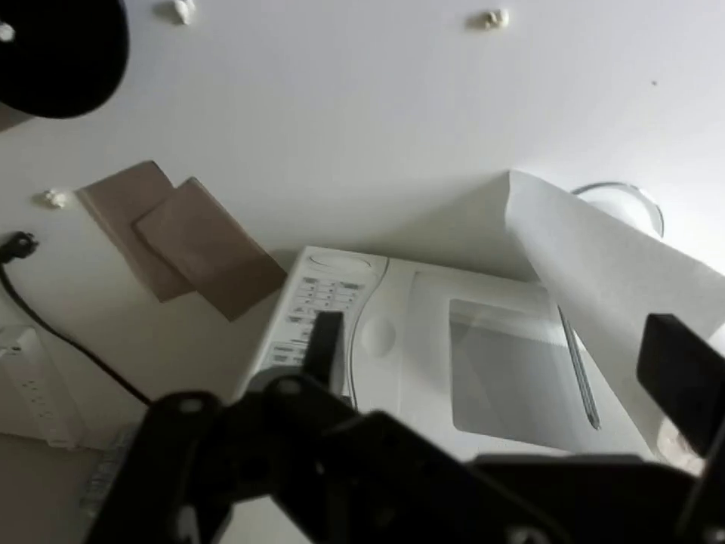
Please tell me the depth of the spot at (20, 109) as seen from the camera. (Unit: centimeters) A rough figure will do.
55 cm

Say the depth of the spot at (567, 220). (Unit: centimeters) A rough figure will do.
50 cm

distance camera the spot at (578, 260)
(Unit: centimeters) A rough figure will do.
46 cm

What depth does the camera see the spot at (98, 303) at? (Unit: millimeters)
715 mm

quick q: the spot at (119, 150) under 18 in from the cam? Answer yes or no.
No

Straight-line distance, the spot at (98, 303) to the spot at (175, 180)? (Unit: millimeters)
214 mm

